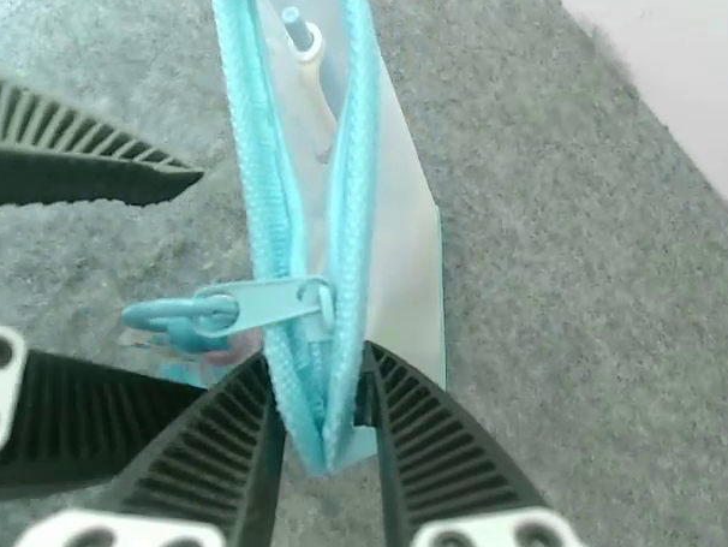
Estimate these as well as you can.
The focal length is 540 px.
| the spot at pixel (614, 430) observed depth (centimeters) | 32 |
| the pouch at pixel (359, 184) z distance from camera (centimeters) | 11 |
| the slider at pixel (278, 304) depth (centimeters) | 11 |
